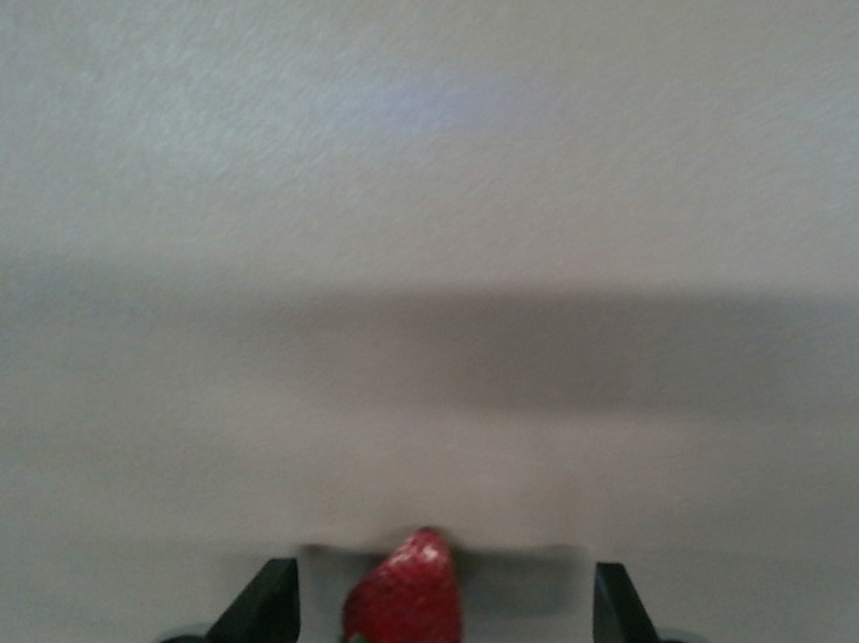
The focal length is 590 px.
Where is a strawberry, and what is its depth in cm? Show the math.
Pixel: (400, 616)
Endpoints: (344, 606), (460, 612)
Span in pixels = sqrt((460 - 344)^2 + (612 - 606)^2) = 116 px
Physical span: about 2.8 cm
Depth = focal length * physical span / span in pixels = 590 * 2.8 / 116 = 14.2 cm
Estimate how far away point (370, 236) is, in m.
0.138
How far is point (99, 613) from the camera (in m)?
0.161
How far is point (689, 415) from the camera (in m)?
0.150
